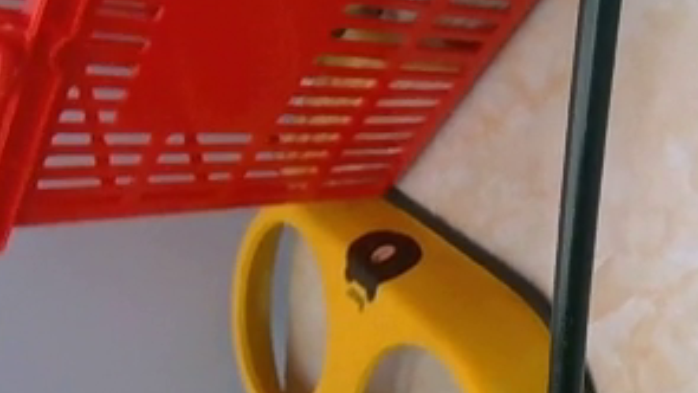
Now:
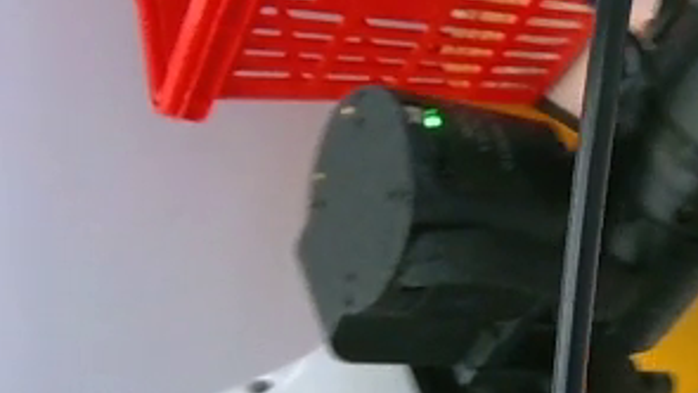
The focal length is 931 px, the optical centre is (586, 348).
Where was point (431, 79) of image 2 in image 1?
[263, 183]
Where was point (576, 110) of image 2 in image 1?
[426, 201]
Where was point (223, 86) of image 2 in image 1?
[19, 213]
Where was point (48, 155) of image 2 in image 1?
out of view
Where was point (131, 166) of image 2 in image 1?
out of view
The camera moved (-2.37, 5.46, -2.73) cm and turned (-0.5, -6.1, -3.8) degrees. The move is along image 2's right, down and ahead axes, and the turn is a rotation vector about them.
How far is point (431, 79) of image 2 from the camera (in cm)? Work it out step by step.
Same point in image 1: (263, 183)
Lens distortion: small
With the camera's turn undone = (263, 183) rotated by (0.5, 6.1, 3.8) degrees = (381, 162)
Parallax in y = 162 - 79 = 83 px
Pixels from centre = 162 - 348 = -186 px
Depth = (focal length * move down - pixels from centre * move ahead) / parallax = (931 * 5.46 - (-186) * (-2.73)) / 83 = (5083.26 - 507.78) / 83 = 4575.48 / 83 = 55.1 cm
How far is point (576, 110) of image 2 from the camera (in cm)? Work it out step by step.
Same point in image 1: (426, 201)
Lens distortion: small
With the camera's turn undone = (426, 201) rotated by (0.5, 6.1, 3.8) degrees = (537, 188)
Parallax in y = 188 - 110 = 78 px
Pixels from centre = 188 - 348 = -160 px
Depth = (focal length * move down - pixels from centre * move ahead) / parallax = (931 * 5.46 - (-160) * (-2.73)) / 78 = (5083.26 - 436.8) / 78 = 4646.46 / 78 = 59.6 cm
